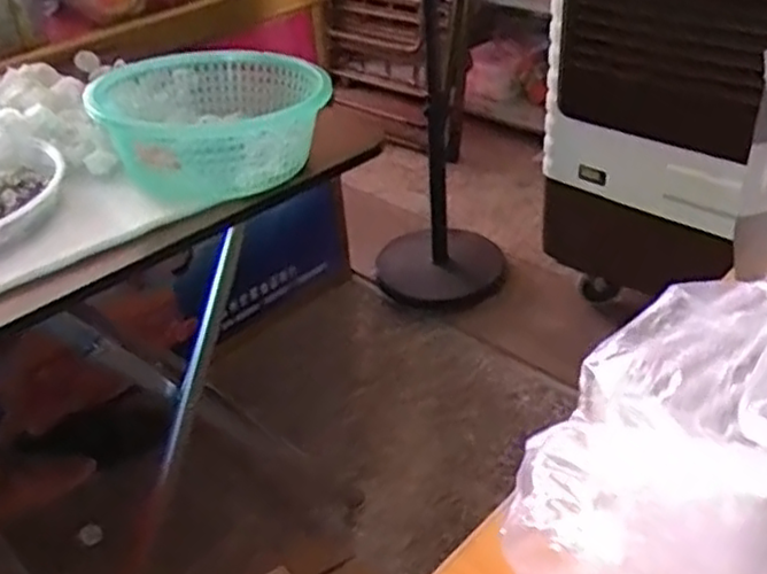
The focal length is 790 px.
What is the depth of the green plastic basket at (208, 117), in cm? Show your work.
Endpoints: (83, 95), (332, 95)
True span ≈ 26.3 cm
Span in pixels = 332 - 83 = 249 px
Depth = focal length × true span / span in pixels = 790 × 26.3 / 249 = 83.4 cm
